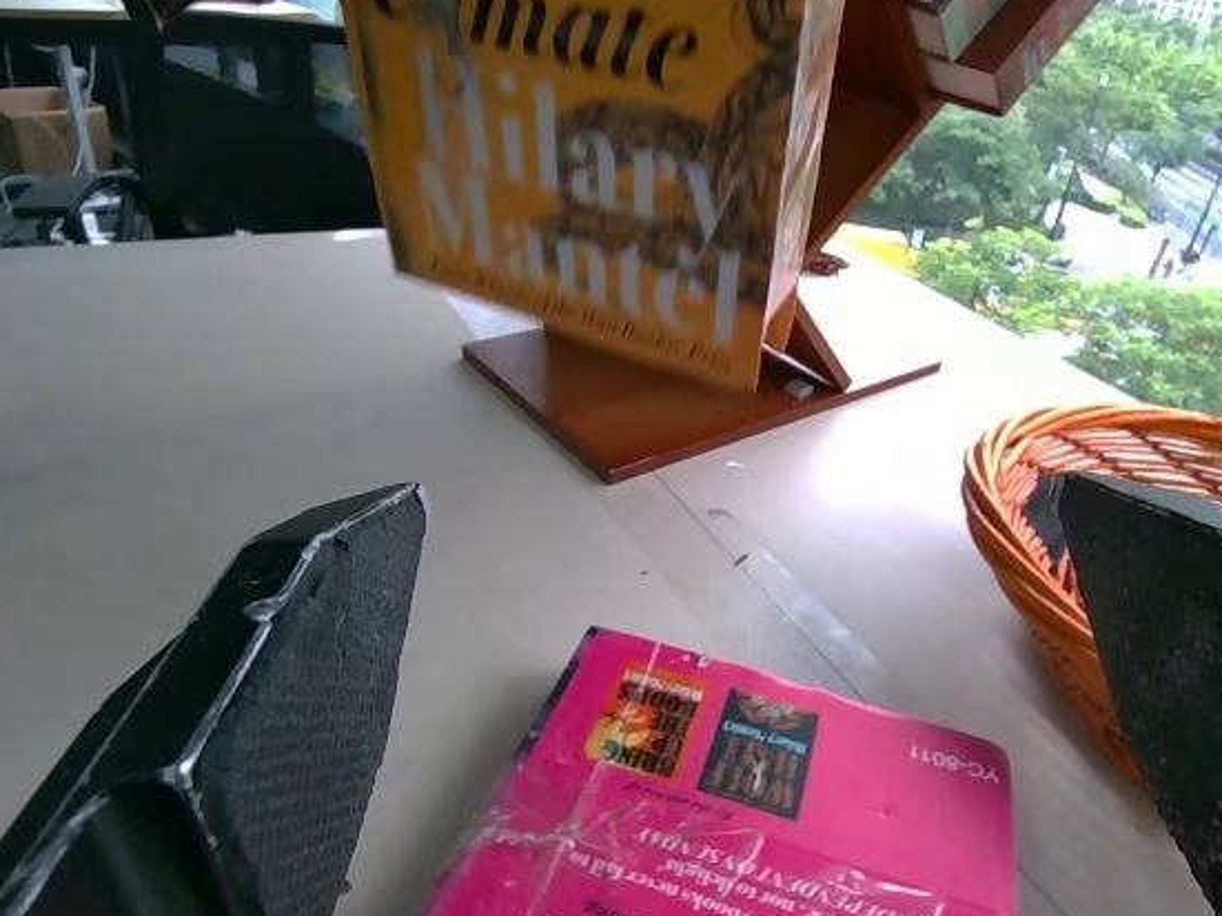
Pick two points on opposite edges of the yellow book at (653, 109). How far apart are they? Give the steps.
Real span: about 16.1 cm
Opposite edges: (353, 61), (820, 136)
Span in the image = sqrt((820 - 353)^2 + (136 - 61)^2) = 473 px
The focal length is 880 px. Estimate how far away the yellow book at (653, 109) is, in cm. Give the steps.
Distance from the camera = focal length * real span / span in the image = 880 * 16.1 / 473 = 30.0 cm
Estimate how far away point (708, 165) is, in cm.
26.8
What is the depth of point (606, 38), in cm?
25.5
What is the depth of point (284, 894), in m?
0.065
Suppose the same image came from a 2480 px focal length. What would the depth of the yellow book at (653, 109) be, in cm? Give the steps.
Distance from the camera = focal length * real span / span in the image = 2480 * 16.1 / 473 = 84.4 cm
